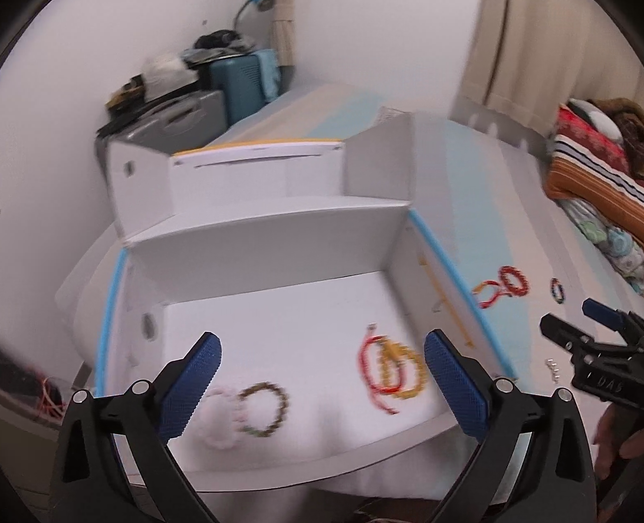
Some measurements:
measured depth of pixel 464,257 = 410 mm
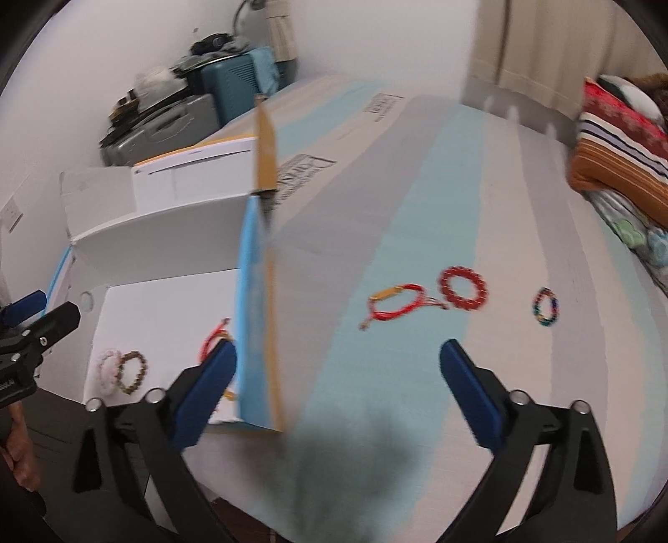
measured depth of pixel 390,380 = 255 mm
